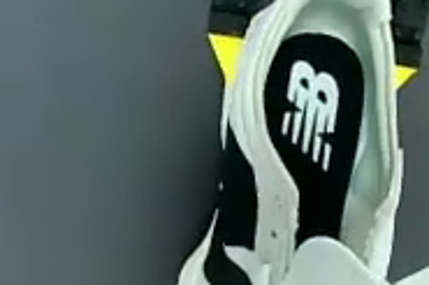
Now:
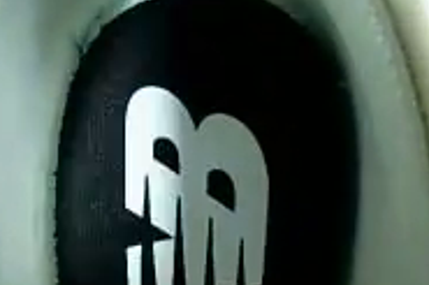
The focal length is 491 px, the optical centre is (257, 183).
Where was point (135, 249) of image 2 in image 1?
[286, 116]
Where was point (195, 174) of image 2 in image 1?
[312, 93]
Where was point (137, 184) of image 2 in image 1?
[291, 94]
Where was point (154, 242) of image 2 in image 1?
[293, 114]
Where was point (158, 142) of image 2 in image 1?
[300, 81]
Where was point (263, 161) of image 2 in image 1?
[337, 92]
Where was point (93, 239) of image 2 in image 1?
[271, 111]
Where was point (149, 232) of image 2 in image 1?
[292, 111]
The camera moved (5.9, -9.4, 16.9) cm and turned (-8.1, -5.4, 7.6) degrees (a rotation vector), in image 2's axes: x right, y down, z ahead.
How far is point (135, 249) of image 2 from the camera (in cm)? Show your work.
In image 1: (286, 116)
Lens distortion: small
Without the rotation = (286, 116) rotated by (8.1, 5.4, -7.6) degrees = (320, 36)
Parallax in y = 36 − 249 = -213 px
Pixels from centre = 36 − 183 = -147 px
Depth = (focal length × move down − pixels from centre × move ahead) ÷ parallax = (491 × (-9.4) − (-147) × 16.9) ÷ (-213) = (-4615.4 − (-2484.3)) ÷ (-213) = -2131.1 ÷ (-213) = 10.0 cm
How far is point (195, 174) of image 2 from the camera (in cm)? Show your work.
In image 1: (312, 93)
Lens distortion: small
Without the rotation = (312, 93) rotated by (8.1, 5.4, -7.6) degrees = (345, 7)
Parallax in y = 7 − 174 = -167 px
Pixels from centre = 7 − 183 = -176 px
Depth = (focal length × move down − pixels from centre × move ahead) ÷ parallax = (491 × (-9.4) − (-176) × 16.9) ÷ (-167) = (-4615.4 − (-2974.4)) ÷ (-167) = -1641 ÷ (-167) = 9.8 cm
